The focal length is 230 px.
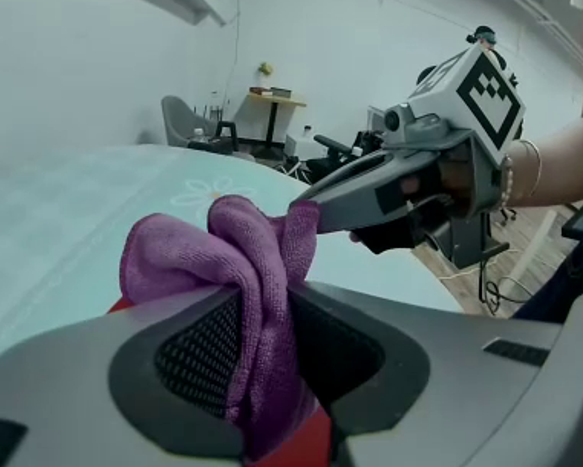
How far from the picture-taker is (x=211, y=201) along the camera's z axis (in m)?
0.380

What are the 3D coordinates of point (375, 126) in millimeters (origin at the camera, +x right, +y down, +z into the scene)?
(1052, -1236, 2538)

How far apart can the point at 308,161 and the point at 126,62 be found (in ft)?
3.911

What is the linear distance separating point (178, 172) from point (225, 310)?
1.376ft

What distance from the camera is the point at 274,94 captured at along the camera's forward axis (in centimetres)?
209.4

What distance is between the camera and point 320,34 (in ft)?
6.333

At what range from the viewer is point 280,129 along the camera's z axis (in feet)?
8.408

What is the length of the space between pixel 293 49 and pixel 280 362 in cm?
278.1

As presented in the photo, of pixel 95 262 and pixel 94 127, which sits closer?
pixel 95 262

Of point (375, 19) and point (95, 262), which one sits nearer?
point (95, 262)

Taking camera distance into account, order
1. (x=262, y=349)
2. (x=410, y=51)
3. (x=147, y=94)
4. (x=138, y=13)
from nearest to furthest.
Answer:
(x=262, y=349), (x=138, y=13), (x=147, y=94), (x=410, y=51)

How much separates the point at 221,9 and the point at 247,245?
2.448 m

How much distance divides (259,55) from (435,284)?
265.4 cm

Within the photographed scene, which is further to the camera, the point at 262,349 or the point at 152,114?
the point at 152,114

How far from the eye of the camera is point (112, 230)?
0.891ft

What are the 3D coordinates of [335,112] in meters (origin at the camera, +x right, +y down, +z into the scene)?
(0.571, -1.414, 2.509)

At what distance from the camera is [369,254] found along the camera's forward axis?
0.353 meters

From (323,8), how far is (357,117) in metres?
1.340

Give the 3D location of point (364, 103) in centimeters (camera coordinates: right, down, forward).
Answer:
(94.0, -151.8, 247.0)

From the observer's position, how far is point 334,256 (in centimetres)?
33.7

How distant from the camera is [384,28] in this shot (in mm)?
1936

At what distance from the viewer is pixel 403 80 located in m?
2.334

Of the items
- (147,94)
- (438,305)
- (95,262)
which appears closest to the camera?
(95,262)
